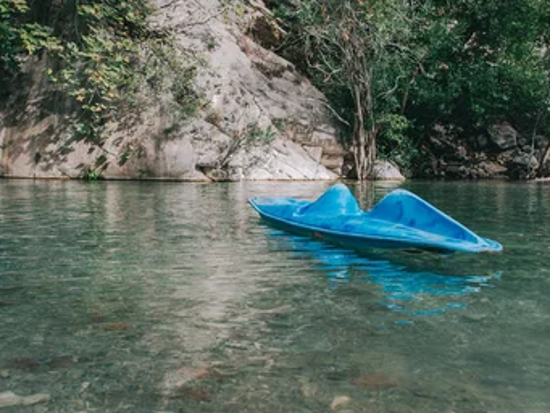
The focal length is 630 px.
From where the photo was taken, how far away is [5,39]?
1636cm

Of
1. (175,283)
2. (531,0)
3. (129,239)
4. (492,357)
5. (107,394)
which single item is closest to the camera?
(107,394)

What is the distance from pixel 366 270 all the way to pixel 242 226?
2.66m

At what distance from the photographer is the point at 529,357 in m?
2.71

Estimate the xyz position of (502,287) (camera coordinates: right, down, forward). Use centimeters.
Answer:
(146, 52, 404)

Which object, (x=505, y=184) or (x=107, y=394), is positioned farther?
(x=505, y=184)

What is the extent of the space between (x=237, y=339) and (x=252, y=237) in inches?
129

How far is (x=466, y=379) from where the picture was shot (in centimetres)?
243

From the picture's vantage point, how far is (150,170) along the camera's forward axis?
1664 cm

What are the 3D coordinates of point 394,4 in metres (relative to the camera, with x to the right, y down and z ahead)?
(3.65, -6.20, 18.99)

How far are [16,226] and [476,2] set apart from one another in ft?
59.8

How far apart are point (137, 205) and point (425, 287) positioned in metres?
6.20

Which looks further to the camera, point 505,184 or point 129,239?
point 505,184

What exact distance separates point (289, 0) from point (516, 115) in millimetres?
9090

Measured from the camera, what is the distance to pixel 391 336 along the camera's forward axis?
9.74ft

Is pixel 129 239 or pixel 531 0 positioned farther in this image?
pixel 531 0

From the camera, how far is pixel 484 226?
23.3 feet

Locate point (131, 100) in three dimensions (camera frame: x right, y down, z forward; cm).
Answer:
(-381, -281, 1655)

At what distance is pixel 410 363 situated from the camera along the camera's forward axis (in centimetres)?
261

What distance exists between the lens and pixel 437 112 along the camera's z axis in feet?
72.9

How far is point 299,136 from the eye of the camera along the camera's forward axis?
783 inches

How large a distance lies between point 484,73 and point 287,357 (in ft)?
65.2

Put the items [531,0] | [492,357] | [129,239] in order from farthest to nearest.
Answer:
[531,0] > [129,239] > [492,357]
